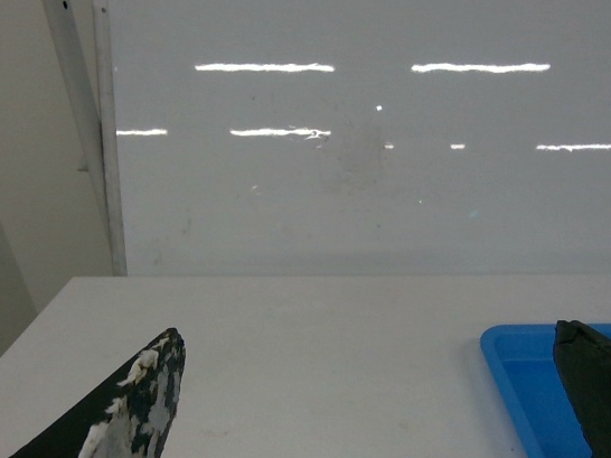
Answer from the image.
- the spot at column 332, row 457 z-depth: 373 mm
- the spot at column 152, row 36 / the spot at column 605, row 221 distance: 661 mm
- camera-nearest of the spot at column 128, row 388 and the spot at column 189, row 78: the spot at column 128, row 388
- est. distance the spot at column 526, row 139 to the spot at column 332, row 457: 471 mm
